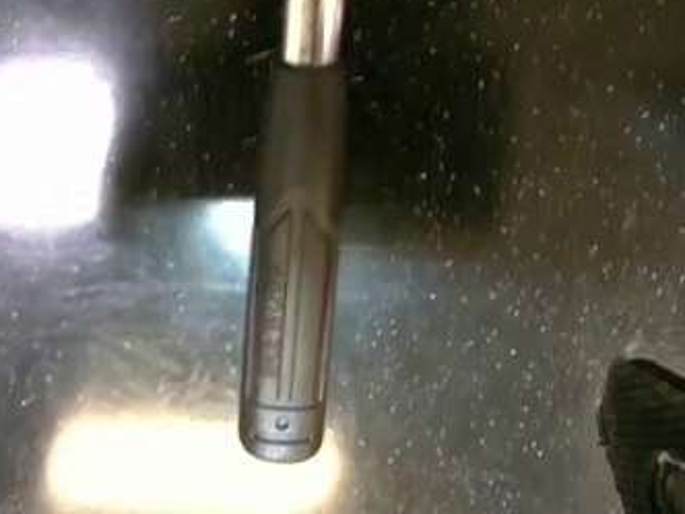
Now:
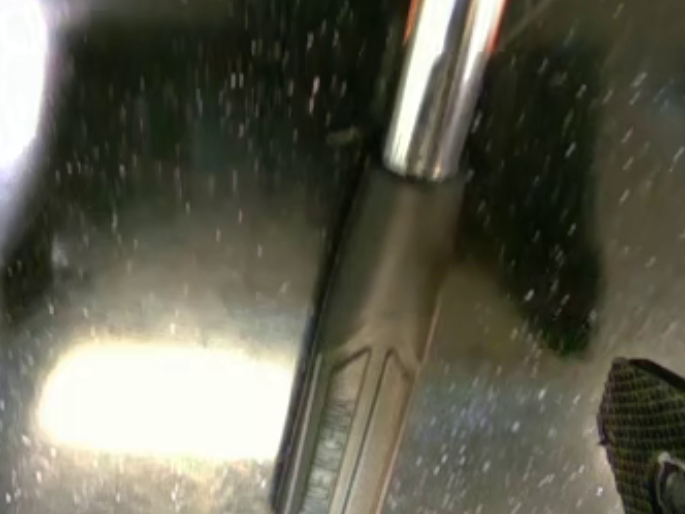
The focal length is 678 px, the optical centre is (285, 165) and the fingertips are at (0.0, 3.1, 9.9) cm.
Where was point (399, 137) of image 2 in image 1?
[290, 38]
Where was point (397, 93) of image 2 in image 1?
[285, 8]
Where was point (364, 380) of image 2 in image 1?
[290, 240]
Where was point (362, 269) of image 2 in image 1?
[277, 145]
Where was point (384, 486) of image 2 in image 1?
[324, 344]
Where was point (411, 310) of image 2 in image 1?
[320, 180]
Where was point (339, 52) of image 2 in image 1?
out of view
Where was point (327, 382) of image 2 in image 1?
[263, 248]
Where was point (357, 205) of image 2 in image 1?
[269, 100]
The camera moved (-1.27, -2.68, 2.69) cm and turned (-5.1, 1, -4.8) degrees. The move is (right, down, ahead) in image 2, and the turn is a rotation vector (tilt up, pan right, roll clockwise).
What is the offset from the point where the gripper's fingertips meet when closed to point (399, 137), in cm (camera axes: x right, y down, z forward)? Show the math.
In image 1: (290, 38)
Lens distortion: small
Without the rotation = (290, 38) rotated by (5.1, -1, 4.8) degrees = (292, -25)
Parallax in y = -25 - 137 = -162 px
Pixels from centre = -25 - 165 = -190 px
Depth = (focal length · move down - pixels from centre · move ahead) / parallax = (678 · (-2.68) - (-190) · 2.69) / (-162) = (-1817.04 - (-511.1)) / (-162) = -1305.94 / (-162) = 8.1 cm
Right of the camera = (x - centre x) · depth / focal length = (399 - 285) · 8.1 / 678 = 1.4 cm
Down from the camera = (y - centre y) · depth / focal length = (137 - 165) · 8.1 / 678 = -0.3 cm
Offset = (right, down, depth) - fingertips = (1.4, -0.3, 8.1) - (0.0, 3.1, 9.9) = (1.4, -3.4, -1.8) cm
Between the fingers? no
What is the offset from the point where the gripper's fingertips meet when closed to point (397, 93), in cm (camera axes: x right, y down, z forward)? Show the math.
In image 1: (285, 8)
Lens distortion: small
Without the rotation = (285, 8) rotated by (5.1, -1, 4.8) degrees = (289, -57)
Parallax in y = -57 - 93 = -150 px
Pixels from centre = -57 - 165 = -222 px
Depth = (focal length · move down - pixels from centre · move ahead) / parallax = (678 · (-2.68) - (-222) · 2.69) / (-150) = (-1817.04 - (-597.18)) / (-150) = -1219.86 / (-150) = 8.1 cm
Right of the camera = (x - centre x) · depth / focal length = (397 - 285) · 8.1 / 678 = 1.3 cm
Down from the camera = (y - centre y) · depth / focal length = (93 - 165) · 8.1 / 678 = -0.9 cm
Offset = (right, down, depth) - fingertips = (1.3, -0.9, 8.1) - (0.0, 3.1, 9.9) = (1.3, -4.0, -1.8) cm
Between the fingers? no
